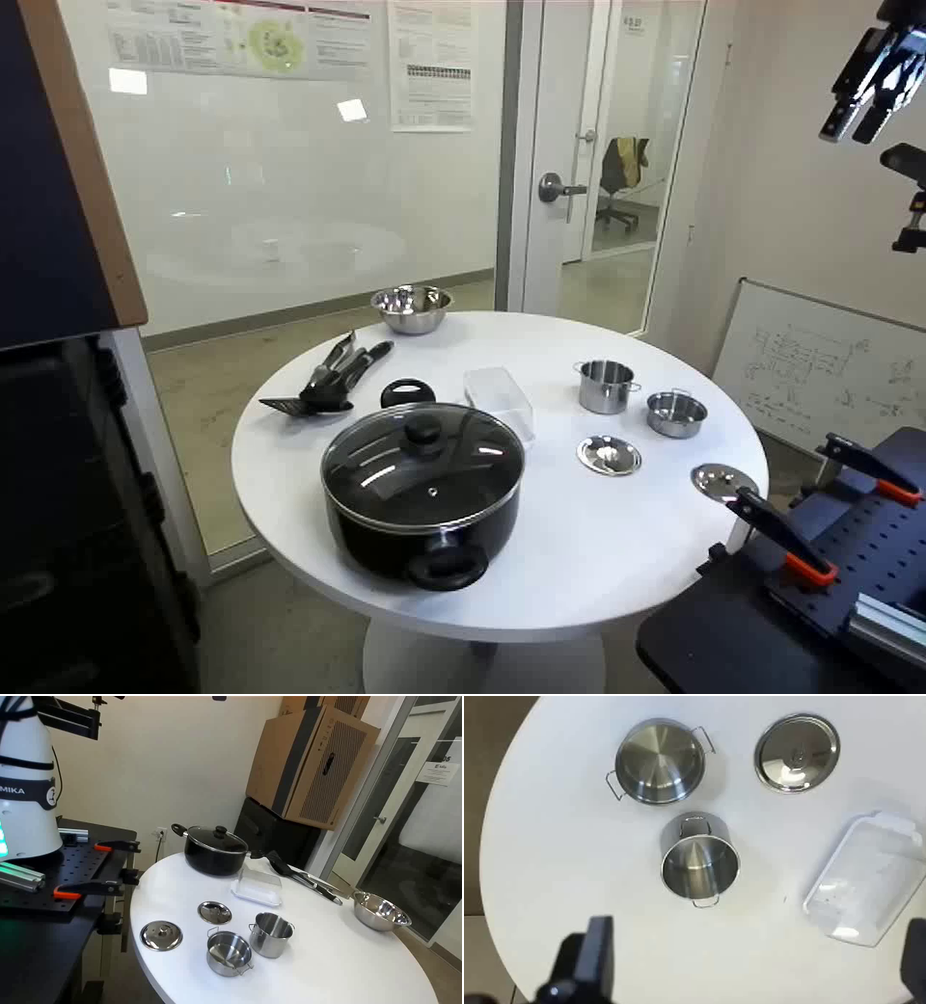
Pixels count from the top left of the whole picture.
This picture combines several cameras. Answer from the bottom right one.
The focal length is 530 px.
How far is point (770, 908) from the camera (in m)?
0.747
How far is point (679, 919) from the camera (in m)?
0.757
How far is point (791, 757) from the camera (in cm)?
62.3
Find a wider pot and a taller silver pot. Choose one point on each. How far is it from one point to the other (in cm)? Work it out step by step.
Wider pot: at (660, 761), depth ≈ 62.2 cm
Taller silver pot: at (699, 865), depth ≈ 67.2 cm
Gap in the image plane ≈ 13.1 cm
Depth gap = 67.2 - 62.2 = 5.0 cm
Straight-line distance = sqrt(gap in the image plane^2 + depth gap^2) = sqrt(13.1^2 + 5.0^2) = 14.0 cm
